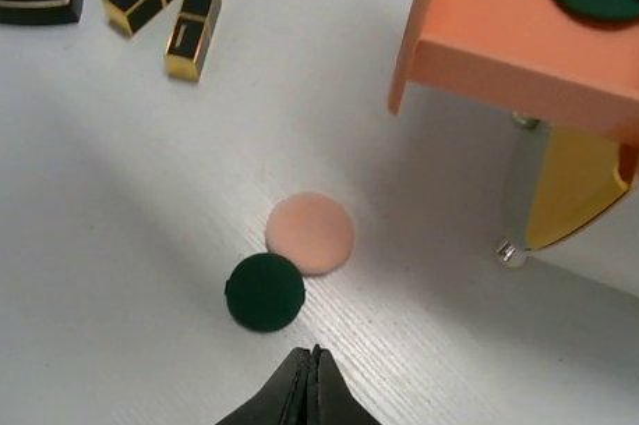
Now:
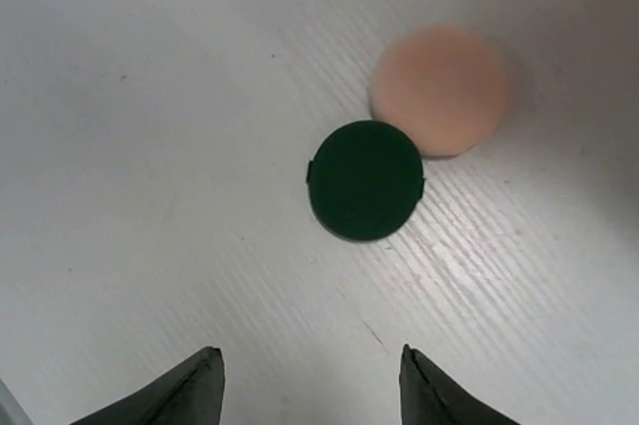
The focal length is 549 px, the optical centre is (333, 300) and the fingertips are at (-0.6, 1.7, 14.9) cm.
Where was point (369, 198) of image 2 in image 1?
[268, 303]
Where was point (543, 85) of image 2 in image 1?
[377, 228]
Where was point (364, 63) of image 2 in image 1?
[261, 216]
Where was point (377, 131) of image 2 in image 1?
[271, 259]
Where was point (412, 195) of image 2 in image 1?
[297, 299]
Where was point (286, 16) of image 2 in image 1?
[208, 187]
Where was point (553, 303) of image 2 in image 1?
[397, 367]
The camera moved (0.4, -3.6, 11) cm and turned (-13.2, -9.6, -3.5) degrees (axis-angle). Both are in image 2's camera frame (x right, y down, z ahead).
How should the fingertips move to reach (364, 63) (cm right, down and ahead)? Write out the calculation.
In image 1: (261, 216)
Lens distortion: small, but there's too little parallax to triangulate reliably
Depth ≈ 25.3 cm
Right of the camera = (x - centre x) × depth / focal length = (364 - 333) × 25.3 / 549 = 1.4 cm
Down from the camera = (y - centre y) × depth / focal length = (63 - 300) × 25.3 / 549 = -10.9 cm
Offset = (right, down, depth) - fingertips = (1.4, -10.9, 25.3) - (-0.6, 1.7, 14.9) = (2.0, -12.6, 10.4) cm
Between the fingers? no
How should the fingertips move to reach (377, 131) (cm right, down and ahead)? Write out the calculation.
In image 1: (271, 259)
Lens distortion: small
Corrected for the turn = (271, 259) rotated by (13.2, 9.6, 3.5) degrees = (370, 126)
Shift in x = 370 - 377 = -7 px, too small to triangulate
Depth ≈ 24.5 cm
Right of the camera = (x - centre x) × depth / focal length = (377 - 333) × 24.5 / 549 = 2.0 cm
Down from the camera = (y - centre y) × depth / focal length = (131 - 300) × 24.5 / 549 = -7.5 cm
Offset = (right, down, depth) - fingertips = (2.0, -7.5, 24.5) - (-0.6, 1.7, 14.9) = (2.6, -9.2, 9.6) cm
Between the fingers? no
